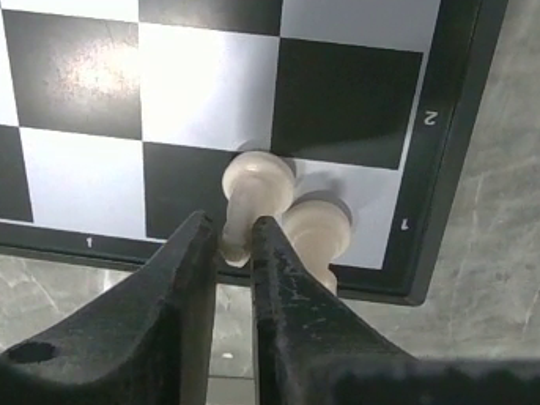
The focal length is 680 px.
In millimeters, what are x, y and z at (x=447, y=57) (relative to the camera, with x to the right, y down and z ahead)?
(39, -32, 146)

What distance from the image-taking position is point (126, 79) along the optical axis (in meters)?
0.157

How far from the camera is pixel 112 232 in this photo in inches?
7.37

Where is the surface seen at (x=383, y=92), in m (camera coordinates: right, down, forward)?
(0.026, -0.025, 0.153)

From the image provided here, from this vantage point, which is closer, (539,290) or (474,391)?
(474,391)

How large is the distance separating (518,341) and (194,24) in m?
0.146

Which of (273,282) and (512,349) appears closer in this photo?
(273,282)

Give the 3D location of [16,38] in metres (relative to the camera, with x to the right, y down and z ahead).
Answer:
(-0.059, -0.038, 0.153)

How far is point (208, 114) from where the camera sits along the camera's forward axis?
0.161 metres

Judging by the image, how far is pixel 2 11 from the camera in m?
0.149

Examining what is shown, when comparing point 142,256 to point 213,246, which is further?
point 142,256

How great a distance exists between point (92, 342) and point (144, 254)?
0.113m

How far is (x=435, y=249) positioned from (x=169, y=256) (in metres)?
0.089

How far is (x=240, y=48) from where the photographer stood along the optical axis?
0.149 metres

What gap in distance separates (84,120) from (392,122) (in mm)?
75

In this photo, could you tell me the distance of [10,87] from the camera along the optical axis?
161 mm

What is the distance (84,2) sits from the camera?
0.146 metres

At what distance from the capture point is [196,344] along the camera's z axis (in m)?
0.107

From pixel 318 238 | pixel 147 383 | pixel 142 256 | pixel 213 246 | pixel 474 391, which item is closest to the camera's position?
pixel 474 391

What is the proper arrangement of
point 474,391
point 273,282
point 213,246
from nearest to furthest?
point 474,391 → point 273,282 → point 213,246

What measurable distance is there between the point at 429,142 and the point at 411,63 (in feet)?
0.070

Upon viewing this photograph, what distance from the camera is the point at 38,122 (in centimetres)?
16.7
